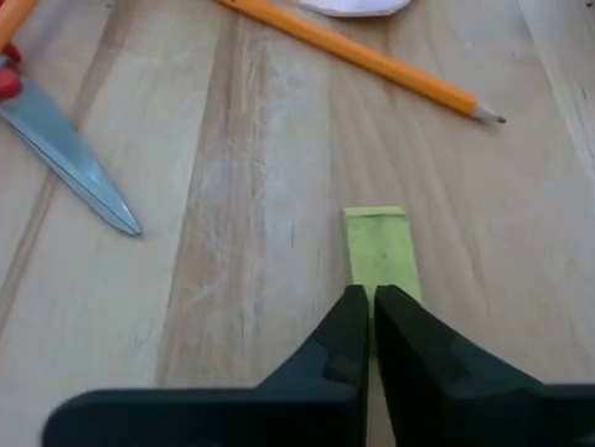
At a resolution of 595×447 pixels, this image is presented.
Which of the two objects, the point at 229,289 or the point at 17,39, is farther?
the point at 17,39

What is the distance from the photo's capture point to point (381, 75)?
5.85 inches

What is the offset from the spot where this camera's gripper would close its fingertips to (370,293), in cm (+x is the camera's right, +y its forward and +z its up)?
(0.1, 0.0, 0.1)

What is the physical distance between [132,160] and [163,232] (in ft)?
0.096

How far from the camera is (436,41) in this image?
0.525 feet

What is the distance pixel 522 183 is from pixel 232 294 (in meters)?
0.100

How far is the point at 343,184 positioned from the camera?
128 mm

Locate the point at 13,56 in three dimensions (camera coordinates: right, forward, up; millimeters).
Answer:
(-101, 152, 60)

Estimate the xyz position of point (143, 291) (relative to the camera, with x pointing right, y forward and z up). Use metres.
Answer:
(-0.042, 0.112, -0.018)

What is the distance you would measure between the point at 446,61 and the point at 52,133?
14.3 centimetres

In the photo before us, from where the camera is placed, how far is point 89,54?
156 millimetres

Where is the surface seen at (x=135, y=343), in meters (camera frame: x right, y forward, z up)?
(-0.041, 0.106, -0.031)

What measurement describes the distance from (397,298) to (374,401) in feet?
0.089

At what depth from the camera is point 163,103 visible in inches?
5.67

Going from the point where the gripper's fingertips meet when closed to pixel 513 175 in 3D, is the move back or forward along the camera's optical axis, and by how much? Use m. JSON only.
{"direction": "forward", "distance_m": 0.021}

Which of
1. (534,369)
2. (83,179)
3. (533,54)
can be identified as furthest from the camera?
(533,54)

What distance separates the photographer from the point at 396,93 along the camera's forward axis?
147 mm

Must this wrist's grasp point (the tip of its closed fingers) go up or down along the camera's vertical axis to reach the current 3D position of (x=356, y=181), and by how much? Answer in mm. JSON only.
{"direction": "up", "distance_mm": 34}

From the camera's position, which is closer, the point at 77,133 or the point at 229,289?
the point at 229,289

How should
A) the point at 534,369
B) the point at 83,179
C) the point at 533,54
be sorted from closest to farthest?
the point at 534,369 → the point at 83,179 → the point at 533,54

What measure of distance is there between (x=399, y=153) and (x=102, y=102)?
0.342ft

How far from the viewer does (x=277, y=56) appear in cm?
15.6

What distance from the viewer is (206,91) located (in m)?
0.147

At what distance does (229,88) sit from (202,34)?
0.032m

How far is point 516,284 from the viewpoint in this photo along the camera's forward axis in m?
0.111

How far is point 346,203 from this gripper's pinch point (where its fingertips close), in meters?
0.032

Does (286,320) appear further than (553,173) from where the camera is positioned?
No
